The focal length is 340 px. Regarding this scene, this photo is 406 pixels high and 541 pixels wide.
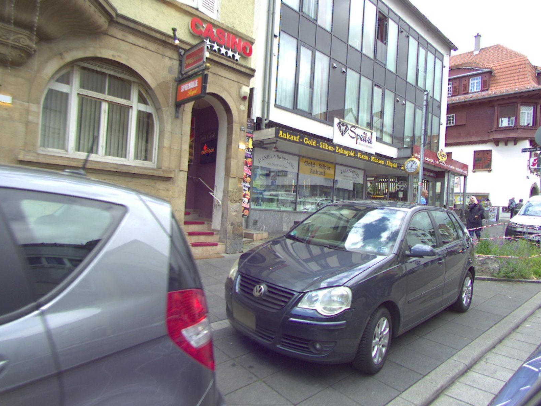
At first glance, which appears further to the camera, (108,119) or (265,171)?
(265,171)

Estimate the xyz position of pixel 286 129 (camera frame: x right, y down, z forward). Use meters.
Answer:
(0.52, -2.27, 10.80)

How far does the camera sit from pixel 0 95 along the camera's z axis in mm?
4785

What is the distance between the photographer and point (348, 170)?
1556 cm

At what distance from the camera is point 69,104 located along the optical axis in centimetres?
563

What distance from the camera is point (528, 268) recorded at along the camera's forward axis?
6985 mm

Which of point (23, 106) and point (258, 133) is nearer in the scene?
point (23, 106)

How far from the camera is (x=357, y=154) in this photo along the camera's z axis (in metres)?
13.5

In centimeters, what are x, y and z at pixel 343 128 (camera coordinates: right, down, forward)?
(285, -279, 1312)

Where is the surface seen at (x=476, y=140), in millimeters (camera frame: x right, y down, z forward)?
(16823, -4871, 27573)

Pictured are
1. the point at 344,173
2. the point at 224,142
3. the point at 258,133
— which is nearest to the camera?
the point at 224,142

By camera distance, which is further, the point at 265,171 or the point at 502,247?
the point at 265,171

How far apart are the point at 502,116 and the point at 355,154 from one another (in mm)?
20028

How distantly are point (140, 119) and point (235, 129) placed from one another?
203cm

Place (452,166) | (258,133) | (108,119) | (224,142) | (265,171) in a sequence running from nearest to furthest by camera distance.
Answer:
(108,119), (224,142), (258,133), (265,171), (452,166)

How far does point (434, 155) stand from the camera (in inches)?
729

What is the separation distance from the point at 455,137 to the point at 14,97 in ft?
102

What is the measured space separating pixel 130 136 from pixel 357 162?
10.7 meters

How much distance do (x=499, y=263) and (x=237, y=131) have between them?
5.86 meters

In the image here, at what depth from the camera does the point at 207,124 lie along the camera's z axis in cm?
866

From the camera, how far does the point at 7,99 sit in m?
4.83

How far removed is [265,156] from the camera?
12.1 metres

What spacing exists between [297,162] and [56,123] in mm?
8799
